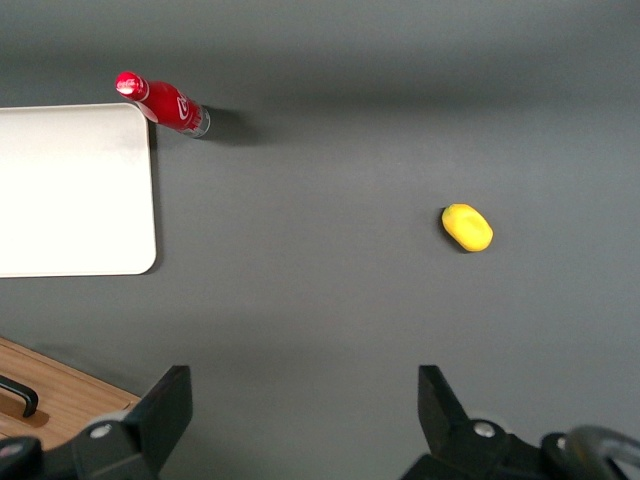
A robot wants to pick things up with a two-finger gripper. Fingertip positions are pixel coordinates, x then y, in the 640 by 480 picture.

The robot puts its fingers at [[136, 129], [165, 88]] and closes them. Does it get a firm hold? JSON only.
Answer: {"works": false, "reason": "slips"}

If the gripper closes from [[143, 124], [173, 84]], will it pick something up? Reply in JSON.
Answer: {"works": false, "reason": "slips"}

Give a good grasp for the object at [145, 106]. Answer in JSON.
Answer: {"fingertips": [[132, 116], [160, 75]]}

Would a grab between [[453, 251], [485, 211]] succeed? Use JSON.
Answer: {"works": true}

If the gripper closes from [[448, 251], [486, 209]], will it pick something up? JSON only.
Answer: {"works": true}

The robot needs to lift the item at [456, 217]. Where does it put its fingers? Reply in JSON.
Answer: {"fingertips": [[446, 242], [480, 211]]}

